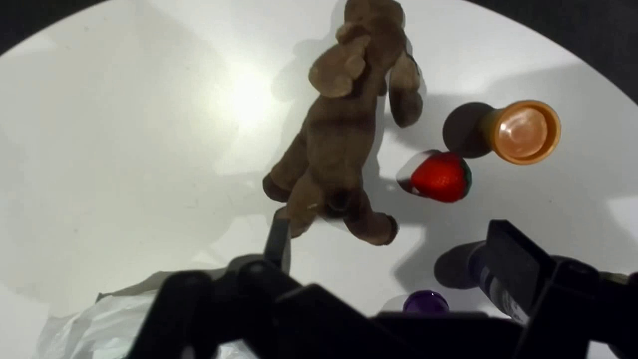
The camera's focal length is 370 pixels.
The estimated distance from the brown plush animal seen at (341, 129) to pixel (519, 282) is 167mm.
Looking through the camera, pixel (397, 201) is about 352mm away.
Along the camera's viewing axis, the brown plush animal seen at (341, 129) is 271mm out.
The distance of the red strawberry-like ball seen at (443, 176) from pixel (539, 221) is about 123mm.
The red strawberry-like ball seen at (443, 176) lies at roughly 307mm from the camera.
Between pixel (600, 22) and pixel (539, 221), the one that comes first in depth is pixel (539, 221).
